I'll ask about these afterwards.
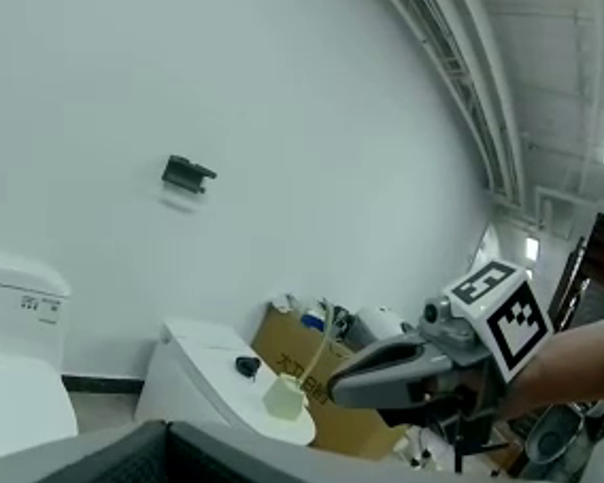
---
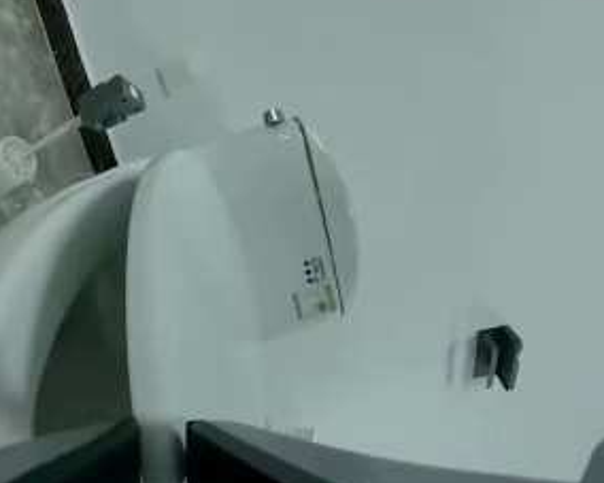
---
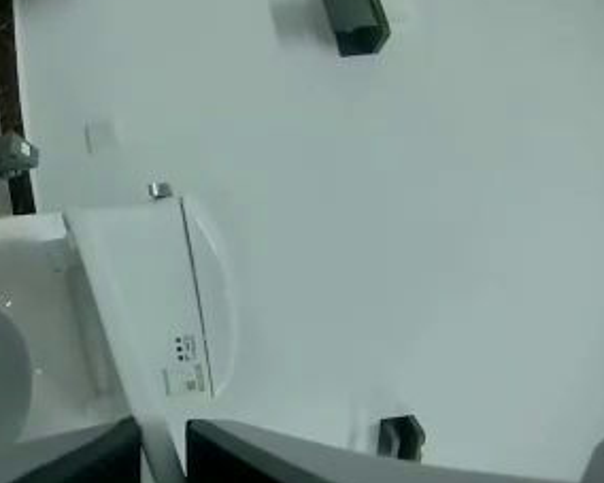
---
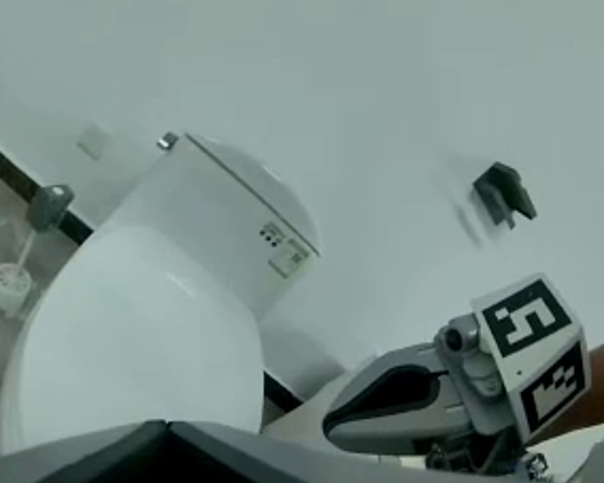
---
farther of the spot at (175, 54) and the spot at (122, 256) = spot at (175, 54)
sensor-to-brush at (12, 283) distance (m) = 0.5
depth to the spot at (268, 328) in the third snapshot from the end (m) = 0.6
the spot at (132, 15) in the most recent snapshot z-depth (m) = 0.7
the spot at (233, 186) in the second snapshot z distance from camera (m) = 0.5
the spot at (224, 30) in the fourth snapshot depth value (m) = 0.8
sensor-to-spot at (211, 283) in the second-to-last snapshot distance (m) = 0.5
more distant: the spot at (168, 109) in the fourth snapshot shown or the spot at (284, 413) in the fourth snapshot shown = spot at (284, 413) in the fourth snapshot shown
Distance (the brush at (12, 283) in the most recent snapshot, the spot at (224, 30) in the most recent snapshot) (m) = 0.9
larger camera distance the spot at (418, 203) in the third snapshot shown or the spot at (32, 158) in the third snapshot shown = spot at (418, 203) in the third snapshot shown
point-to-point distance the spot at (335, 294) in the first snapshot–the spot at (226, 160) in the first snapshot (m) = 1.3
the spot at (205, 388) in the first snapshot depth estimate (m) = 1.0
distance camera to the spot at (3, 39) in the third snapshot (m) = 0.7
